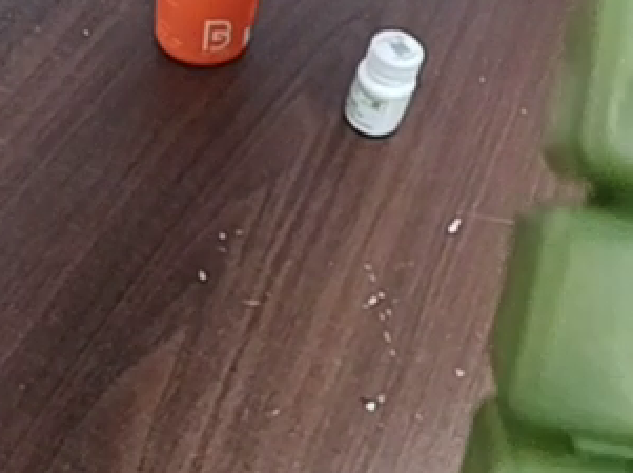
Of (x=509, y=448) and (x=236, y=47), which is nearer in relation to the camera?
(x=509, y=448)

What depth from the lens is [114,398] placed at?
268 millimetres

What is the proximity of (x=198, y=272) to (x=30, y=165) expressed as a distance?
0.322 feet

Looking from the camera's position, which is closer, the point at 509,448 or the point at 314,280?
the point at 509,448

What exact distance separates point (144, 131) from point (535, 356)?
29.2 cm

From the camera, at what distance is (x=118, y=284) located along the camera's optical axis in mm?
294

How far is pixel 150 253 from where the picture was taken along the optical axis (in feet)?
0.998

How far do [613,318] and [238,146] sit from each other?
0.940 ft

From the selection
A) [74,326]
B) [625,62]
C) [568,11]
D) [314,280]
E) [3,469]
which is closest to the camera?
[625,62]

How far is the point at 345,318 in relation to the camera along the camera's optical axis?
0.305 meters

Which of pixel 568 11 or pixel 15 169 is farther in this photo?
pixel 568 11

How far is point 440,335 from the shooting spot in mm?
309

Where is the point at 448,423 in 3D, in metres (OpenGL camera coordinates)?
(0.055, -0.079, -0.287)

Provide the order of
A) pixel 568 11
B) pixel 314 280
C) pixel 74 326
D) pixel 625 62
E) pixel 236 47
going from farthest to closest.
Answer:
pixel 568 11, pixel 236 47, pixel 314 280, pixel 74 326, pixel 625 62

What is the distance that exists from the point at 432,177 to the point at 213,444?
17.4 cm

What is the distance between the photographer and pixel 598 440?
7.1 cm

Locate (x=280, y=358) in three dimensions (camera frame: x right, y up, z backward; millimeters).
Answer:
(-15, -50, -289)

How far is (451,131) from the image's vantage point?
0.374 meters

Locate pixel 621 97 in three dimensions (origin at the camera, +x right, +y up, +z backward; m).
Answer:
(0.032, 0.015, -0.069)

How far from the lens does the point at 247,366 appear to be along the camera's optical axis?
0.935 feet

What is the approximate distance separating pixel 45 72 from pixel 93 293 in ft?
0.431

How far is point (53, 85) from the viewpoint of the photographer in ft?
1.124

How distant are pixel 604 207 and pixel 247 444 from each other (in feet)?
0.723
